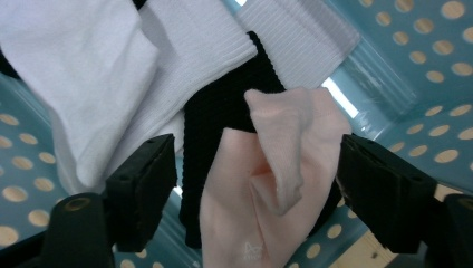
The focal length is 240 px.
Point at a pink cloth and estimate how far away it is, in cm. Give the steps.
Location: (250, 176)
Edge pixels: (215, 160), (325, 199)
Apparent span = √((325 - 215)² + (199 - 160)²) = 117 px
True span ≈ 6.2 cm
Depth = focal length · true span / apparent span = 240 · 6.2 / 117 = 12.7 cm
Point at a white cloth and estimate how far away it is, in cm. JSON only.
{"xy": [80, 53], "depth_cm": 13.6}
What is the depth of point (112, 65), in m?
0.127
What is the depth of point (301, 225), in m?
0.124
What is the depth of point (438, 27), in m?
0.118
